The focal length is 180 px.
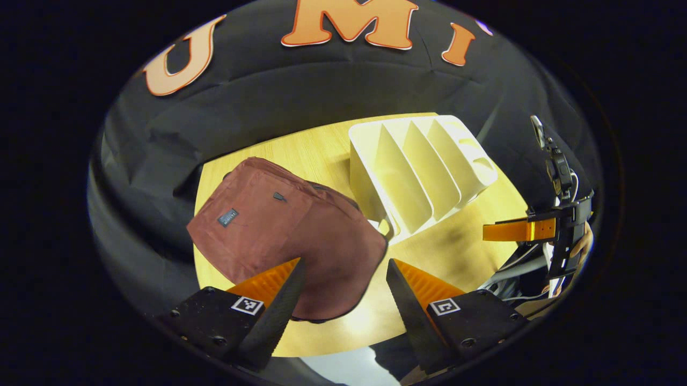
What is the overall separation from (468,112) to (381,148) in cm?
91.8

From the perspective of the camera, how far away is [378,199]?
0.29m

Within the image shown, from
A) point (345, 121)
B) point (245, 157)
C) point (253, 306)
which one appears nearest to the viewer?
point (253, 306)

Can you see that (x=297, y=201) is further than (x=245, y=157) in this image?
No

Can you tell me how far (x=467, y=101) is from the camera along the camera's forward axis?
24.42 inches

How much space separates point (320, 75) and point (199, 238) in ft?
1.78

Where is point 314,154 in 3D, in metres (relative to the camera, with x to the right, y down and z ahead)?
(-0.090, -0.151, 0.529)

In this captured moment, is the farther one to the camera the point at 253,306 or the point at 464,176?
the point at 464,176

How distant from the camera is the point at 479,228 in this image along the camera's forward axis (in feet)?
1.25

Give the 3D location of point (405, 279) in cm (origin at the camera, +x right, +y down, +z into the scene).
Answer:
(4.5, 6.7, 10.3)

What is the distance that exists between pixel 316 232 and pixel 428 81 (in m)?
0.71

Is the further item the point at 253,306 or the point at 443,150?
the point at 443,150

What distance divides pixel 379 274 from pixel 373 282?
26 mm

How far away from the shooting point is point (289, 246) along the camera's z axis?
0.30m

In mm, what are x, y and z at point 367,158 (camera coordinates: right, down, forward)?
(63, -108, 426)

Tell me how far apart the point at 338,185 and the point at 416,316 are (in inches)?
16.48

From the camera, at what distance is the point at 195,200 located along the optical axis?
0.45 metres

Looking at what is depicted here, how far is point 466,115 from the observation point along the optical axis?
0.77 metres

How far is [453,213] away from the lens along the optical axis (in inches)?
16.13

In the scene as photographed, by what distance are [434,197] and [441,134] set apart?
0.19 meters

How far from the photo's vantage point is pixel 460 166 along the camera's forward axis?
13.86 inches

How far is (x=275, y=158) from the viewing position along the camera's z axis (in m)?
0.52

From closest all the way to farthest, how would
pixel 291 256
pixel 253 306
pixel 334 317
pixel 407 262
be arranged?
1. pixel 253 306
2. pixel 334 317
3. pixel 291 256
4. pixel 407 262
